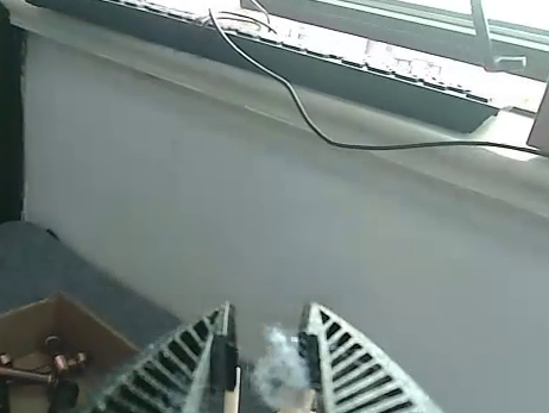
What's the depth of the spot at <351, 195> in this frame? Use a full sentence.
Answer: Looking through the camera, the spot at <351, 195> is about 42.5 centimeters away.
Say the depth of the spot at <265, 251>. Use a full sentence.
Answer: Seen from the camera, the spot at <265, 251> lies at a depth of 48.5 centimeters.
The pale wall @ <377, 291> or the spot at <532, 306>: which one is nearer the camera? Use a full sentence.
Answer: Of the two, the pale wall @ <377, 291> and the spot at <532, 306>, the one nearest the camera is the spot at <532, 306>.
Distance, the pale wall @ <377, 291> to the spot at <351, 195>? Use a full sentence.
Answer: A string stretched from the pale wall @ <377, 291> to the spot at <351, 195> would measure 7.9 centimeters.
